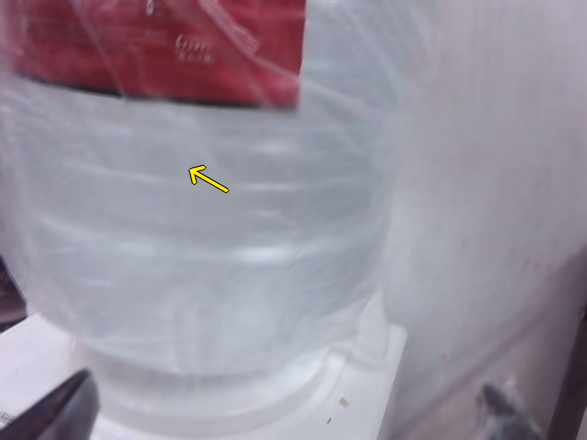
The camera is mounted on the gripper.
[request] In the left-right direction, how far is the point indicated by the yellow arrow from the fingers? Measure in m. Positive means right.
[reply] -0.059
